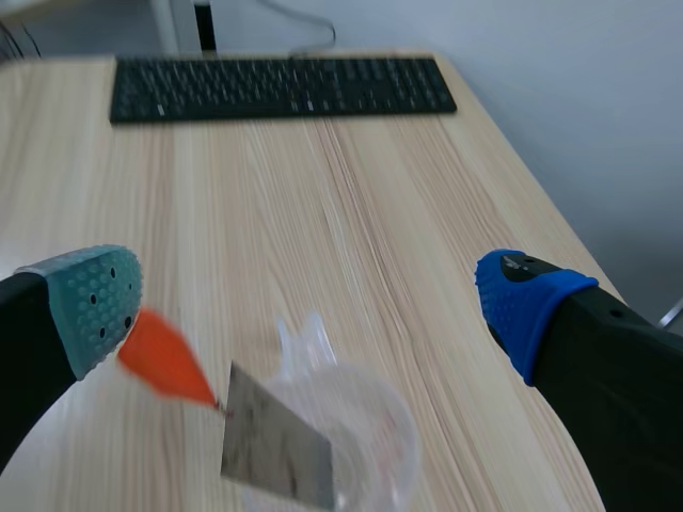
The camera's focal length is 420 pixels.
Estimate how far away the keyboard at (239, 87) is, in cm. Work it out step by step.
Real size ≈ 40.7 cm
Endpoints: (113, 91), (444, 82)
Size in the image = sqrt((444 - 113)^2 + (91 - 82)^2) = 331 px
Distance = focal length * real size / size in the image = 420 * 40.7 / 331 = 51.6 cm
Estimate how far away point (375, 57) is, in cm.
56.8
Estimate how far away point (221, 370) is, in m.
0.311
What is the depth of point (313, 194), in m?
0.429
